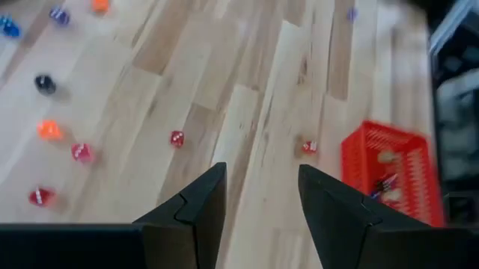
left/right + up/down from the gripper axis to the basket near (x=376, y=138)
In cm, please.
The alignment correction needed for the basket near (x=376, y=138) in the gripper frame is 17.8 centimetres right and 6.2 centimetres down.
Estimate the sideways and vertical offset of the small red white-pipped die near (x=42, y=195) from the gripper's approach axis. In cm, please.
The gripper should go 19.0 centimetres left and 6.9 centimetres down.
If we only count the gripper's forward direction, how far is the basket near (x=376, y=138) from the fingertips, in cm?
Estimated 21.8 centimetres.
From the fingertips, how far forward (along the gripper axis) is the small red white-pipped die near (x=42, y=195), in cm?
I'd say 8.8 centimetres.
